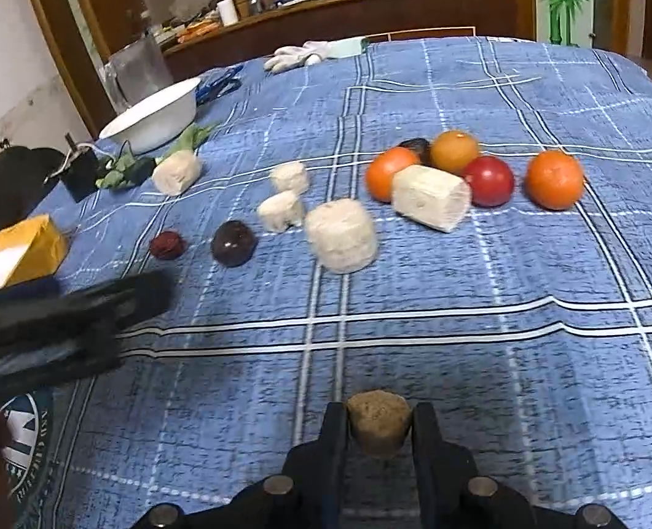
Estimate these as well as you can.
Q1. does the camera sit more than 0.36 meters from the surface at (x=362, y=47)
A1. yes

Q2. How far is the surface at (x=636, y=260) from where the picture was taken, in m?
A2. Somewhere near 0.137 meters.

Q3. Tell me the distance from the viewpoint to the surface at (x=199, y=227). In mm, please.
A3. Its depth is about 242 millimeters.

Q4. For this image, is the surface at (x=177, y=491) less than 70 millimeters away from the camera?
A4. no

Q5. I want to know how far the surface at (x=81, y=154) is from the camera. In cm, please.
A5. It's roughly 35.8 centimeters from the lens.

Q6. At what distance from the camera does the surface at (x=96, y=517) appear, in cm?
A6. It's roughly 11.6 centimeters from the lens.

